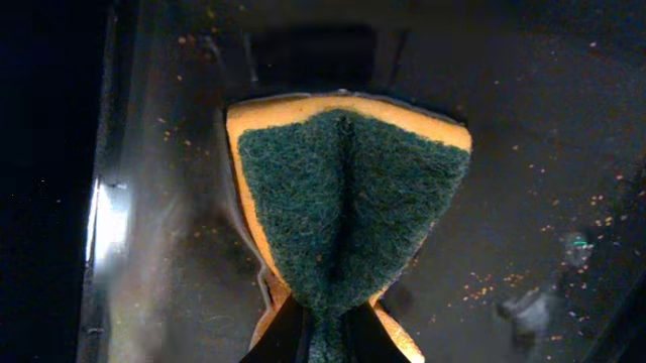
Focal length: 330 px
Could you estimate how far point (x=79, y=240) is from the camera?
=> 0.091 m
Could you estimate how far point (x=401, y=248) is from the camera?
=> 0.076 m
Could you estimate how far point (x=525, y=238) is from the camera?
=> 0.101 m
